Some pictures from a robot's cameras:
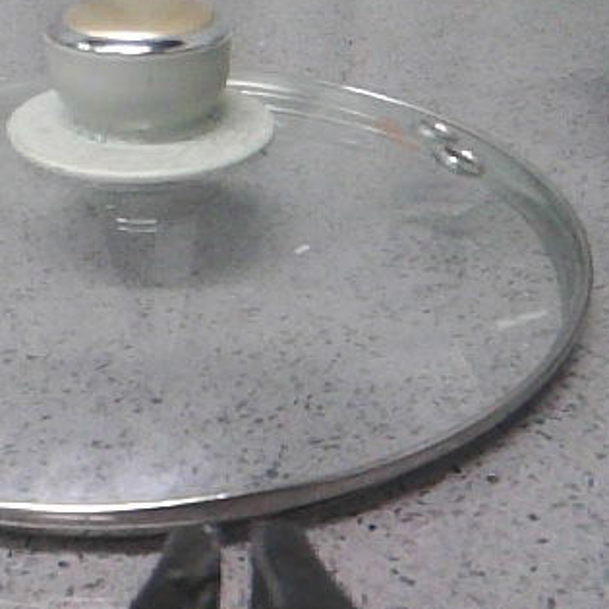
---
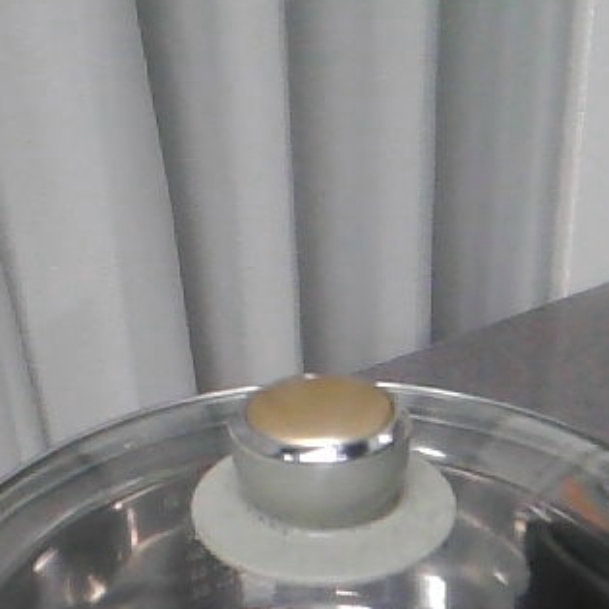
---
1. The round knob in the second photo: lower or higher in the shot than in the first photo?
lower
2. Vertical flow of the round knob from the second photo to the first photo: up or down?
up
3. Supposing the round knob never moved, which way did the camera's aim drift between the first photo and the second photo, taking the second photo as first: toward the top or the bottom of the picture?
the bottom
